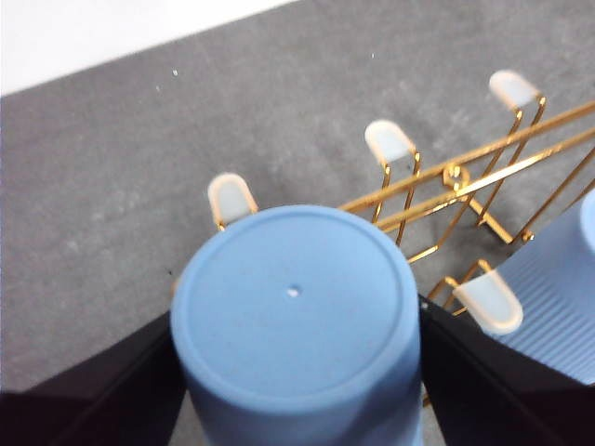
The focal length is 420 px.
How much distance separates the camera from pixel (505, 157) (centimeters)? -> I'd estimate 38.7 cm.
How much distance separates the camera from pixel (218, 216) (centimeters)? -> I'd estimate 19.3 cm.
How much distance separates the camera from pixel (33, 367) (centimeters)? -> I'd estimate 30.9 cm.
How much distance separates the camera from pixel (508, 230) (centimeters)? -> I'd estimate 35.1 cm.
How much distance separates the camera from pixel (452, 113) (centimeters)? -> I'd estimate 41.8 cm.
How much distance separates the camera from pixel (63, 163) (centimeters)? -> I'd estimate 41.0 cm.
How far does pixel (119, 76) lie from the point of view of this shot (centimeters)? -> It's roughly 47.1 cm from the lens.
